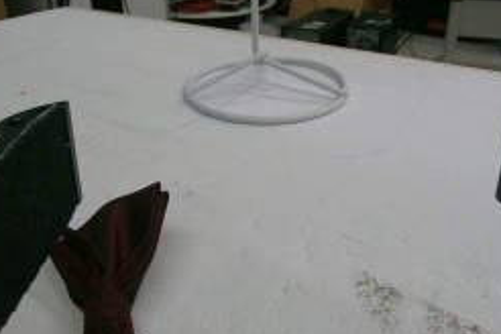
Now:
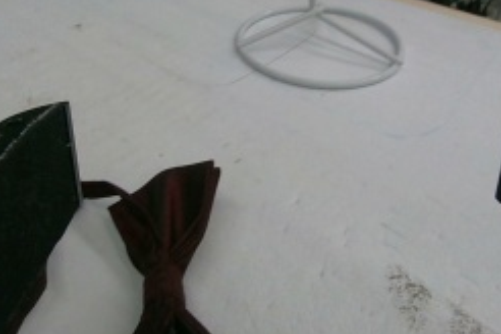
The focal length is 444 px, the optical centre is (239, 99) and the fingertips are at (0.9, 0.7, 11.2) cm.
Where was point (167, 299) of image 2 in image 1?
[110, 323]
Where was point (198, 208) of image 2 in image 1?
[145, 230]
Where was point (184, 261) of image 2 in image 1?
[131, 287]
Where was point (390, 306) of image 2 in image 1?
[360, 312]
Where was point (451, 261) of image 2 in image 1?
[417, 261]
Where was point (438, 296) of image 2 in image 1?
[409, 295]
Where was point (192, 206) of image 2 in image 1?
[138, 230]
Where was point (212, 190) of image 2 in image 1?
[160, 213]
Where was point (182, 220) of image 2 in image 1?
[128, 246]
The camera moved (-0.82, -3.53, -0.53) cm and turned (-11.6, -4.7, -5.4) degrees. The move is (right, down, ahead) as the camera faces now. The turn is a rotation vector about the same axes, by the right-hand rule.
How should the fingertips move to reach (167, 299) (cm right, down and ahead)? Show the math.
Match in image 1: (110, 323)
Lens distortion: small
Without the rotation = (110, 323) rotated by (11.6, 4.7, 5.4) degrees = (142, 206)
Disparity in y = 206 - 299 = -93 px
Pixels from centre = 206 - 99 = 107 px
Depth = (focal length * move down - pixels from centre * move ahead) / disparity = (444 * (-3.53) - 107 * (-0.53)) / (-93) = (-1567.32 - (-56.71)) / (-93) = -1510.61 / (-93) = 16.2 cm
Right of the camera = (x - centre x) * depth / focal length = (167 - 239) * 16.2 / 444 = -2.6 cm
Down from the camera = (y - centre y) * depth / focal length = (299 - 99) * 16.2 / 444 = 7.3 cm
From the fingertips = (right, down, depth) - fingertips = (-2.6, 7.3, 16.2) - (0.9, 0.7, 11.2) = (-3.5, 6.6, 5.0) cm
If I closed now, would that point be between the fingertips? no
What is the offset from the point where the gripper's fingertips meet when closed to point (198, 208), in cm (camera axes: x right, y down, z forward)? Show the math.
Match in image 1: (145, 230)
Lens distortion: small
Without the rotation = (145, 230) rotated by (11.6, 4.7, 5.4) degrees = (178, 128)
Disparity in y = 128 - 208 = -80 px
Pixels from centre = 128 - 99 = 29 px
Depth = (focal length * move down - pixels from centre * move ahead) / disparity = (444 * (-3.53) - 29 * (-0.53)) / (-80) = (-1567.32 - (-15.37)) / (-80) = -1551.95 / (-80) = 19.4 cm
Right of the camera = (x - centre x) * depth / focal length = (198 - 239) * 19.4 / 444 = -1.8 cm
Down from the camera = (y - centre y) * depth / focal length = (208 - 99) * 19.4 / 444 = 4.8 cm
From the fingertips = (right, down, depth) - fingertips = (-1.8, 4.8, 19.4) - (0.9, 0.7, 11.2) = (-2.7, 4.1, 8.2) cm
If I closed now, would that point be between the fingertips? no
